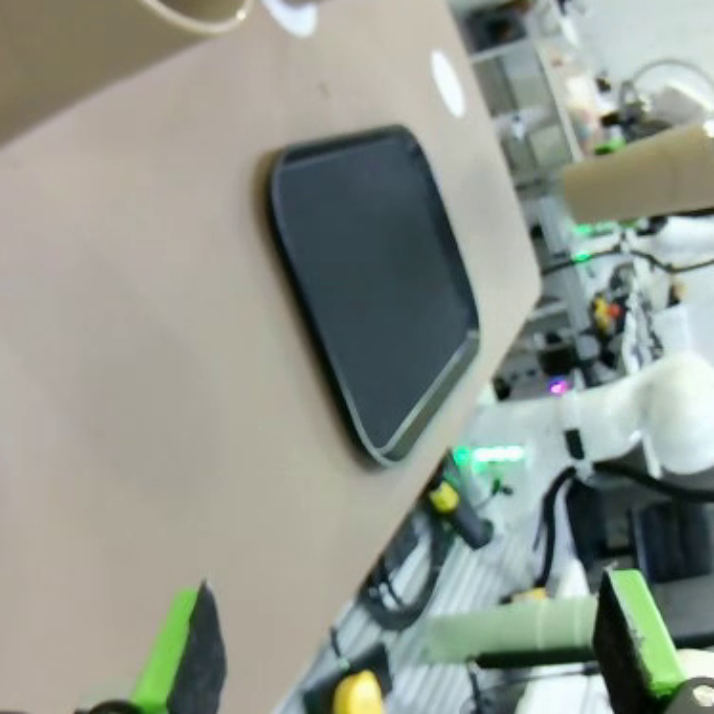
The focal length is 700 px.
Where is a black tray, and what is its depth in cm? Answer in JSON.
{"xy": [364, 238], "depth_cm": 60.3}
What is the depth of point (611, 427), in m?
0.990
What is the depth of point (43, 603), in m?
0.273
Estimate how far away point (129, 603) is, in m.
0.314
